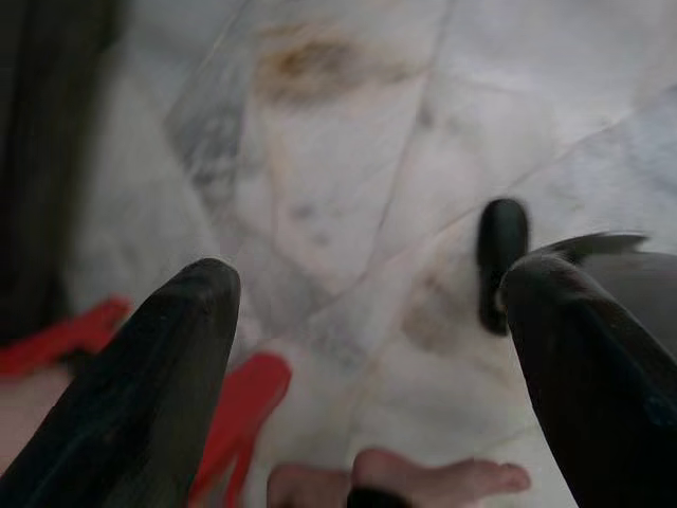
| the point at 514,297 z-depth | 10cm |
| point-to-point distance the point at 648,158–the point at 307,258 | 49cm |
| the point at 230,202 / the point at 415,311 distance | 33cm |
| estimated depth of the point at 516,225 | 58cm |
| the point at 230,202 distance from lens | 66cm |
